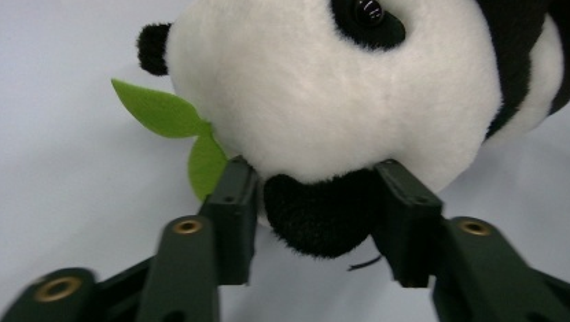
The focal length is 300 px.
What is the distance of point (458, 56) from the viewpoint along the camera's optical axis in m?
0.101

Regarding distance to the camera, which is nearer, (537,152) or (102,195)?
(102,195)

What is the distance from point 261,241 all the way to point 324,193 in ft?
0.187

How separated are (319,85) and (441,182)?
57mm

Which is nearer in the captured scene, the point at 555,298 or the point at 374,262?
the point at 555,298

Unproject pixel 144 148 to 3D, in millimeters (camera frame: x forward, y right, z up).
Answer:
(157, -74, 7)

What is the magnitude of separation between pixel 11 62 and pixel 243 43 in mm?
151

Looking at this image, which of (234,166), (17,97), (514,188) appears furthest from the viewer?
(514,188)

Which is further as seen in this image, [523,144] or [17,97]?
[523,144]

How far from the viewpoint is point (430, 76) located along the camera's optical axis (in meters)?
0.100

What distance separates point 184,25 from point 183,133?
0.138 ft

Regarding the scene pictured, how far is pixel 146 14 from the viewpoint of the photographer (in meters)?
0.216

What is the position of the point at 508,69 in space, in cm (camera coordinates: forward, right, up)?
(11.5, 8.7, 3.6)

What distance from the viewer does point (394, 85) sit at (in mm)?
98

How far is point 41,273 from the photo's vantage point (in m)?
0.115

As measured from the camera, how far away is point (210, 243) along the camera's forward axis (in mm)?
62

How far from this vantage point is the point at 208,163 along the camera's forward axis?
0.121 metres

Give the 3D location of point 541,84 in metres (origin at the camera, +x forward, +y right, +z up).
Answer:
(0.127, 0.110, 0.033)

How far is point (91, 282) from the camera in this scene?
5.4 centimetres

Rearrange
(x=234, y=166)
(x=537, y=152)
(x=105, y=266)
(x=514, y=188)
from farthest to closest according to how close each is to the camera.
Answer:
(x=537, y=152), (x=514, y=188), (x=105, y=266), (x=234, y=166)

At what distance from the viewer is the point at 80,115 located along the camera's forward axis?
0.157 meters

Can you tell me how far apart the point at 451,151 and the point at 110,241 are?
144 millimetres

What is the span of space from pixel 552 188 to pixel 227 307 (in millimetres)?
276
